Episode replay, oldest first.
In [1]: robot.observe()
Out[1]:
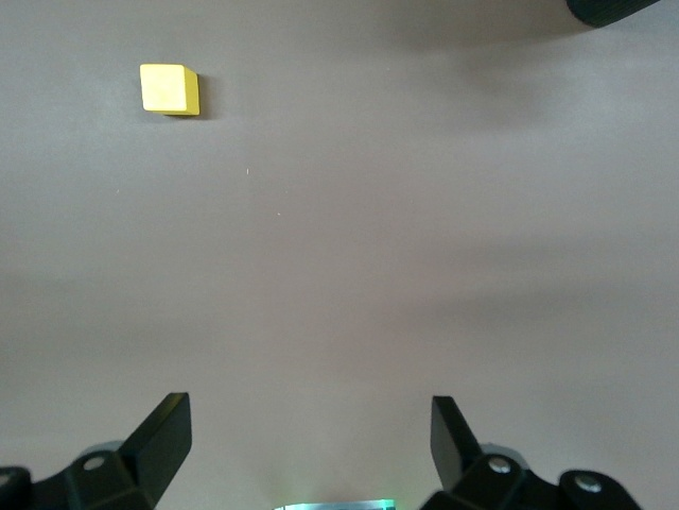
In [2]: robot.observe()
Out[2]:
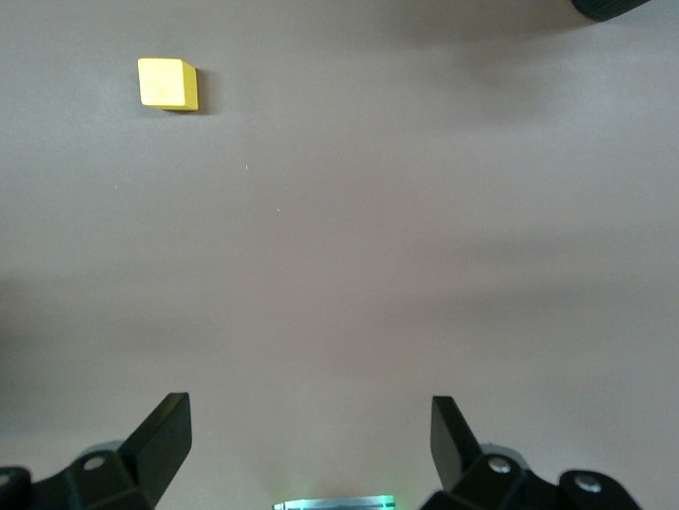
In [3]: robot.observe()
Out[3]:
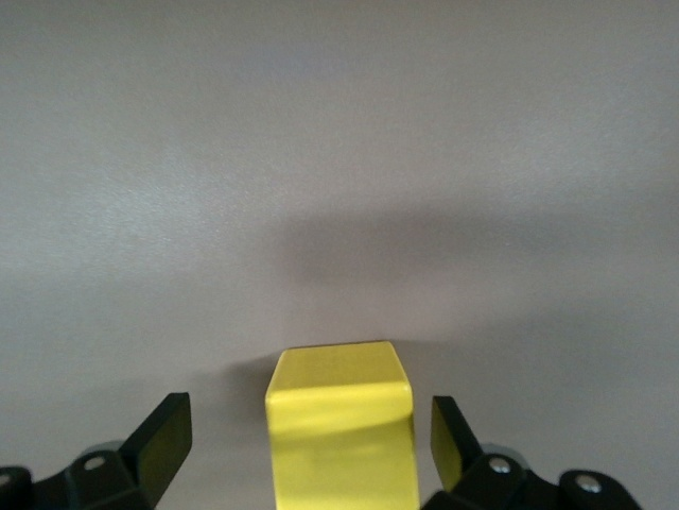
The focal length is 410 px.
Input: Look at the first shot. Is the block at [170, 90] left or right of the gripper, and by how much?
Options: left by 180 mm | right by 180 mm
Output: left by 180 mm
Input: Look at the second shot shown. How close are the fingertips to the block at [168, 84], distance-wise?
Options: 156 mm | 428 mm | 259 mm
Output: 428 mm
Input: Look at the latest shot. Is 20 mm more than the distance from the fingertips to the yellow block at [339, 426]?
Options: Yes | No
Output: No
